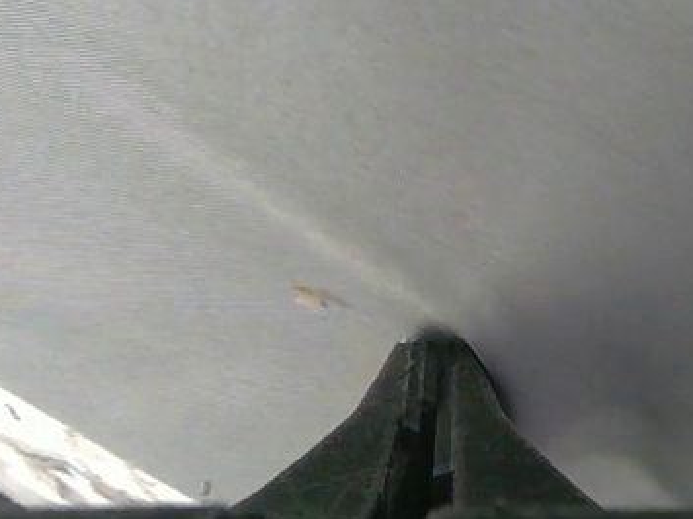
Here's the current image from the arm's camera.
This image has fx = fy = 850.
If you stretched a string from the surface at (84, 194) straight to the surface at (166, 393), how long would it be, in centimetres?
5.9 centimetres
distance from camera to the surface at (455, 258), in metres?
0.130 metres
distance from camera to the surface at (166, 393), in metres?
0.210 metres
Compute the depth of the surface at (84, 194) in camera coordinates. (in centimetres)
17.2 centimetres
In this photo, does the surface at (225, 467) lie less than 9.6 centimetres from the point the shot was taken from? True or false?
false
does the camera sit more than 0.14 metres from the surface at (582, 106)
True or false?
false
